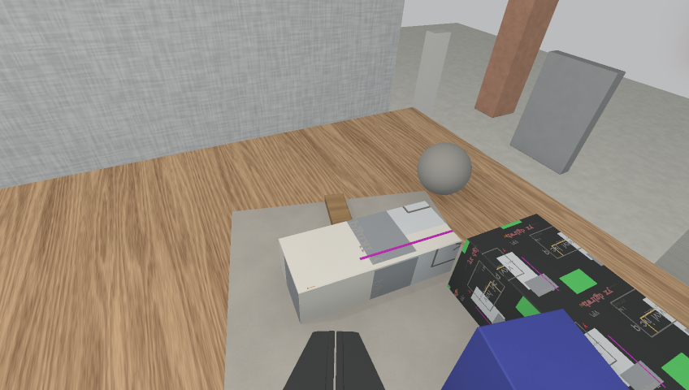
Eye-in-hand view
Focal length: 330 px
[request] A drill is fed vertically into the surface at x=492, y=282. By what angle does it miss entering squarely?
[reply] roughly 90 deg
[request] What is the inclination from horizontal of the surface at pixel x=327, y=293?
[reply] roughly 90 deg
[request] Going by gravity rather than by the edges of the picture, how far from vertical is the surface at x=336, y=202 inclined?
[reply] roughly 90 deg
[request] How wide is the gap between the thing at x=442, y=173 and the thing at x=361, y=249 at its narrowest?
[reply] roughly 5 centimeters
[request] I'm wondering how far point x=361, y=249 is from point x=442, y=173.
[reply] roughly 14 centimeters
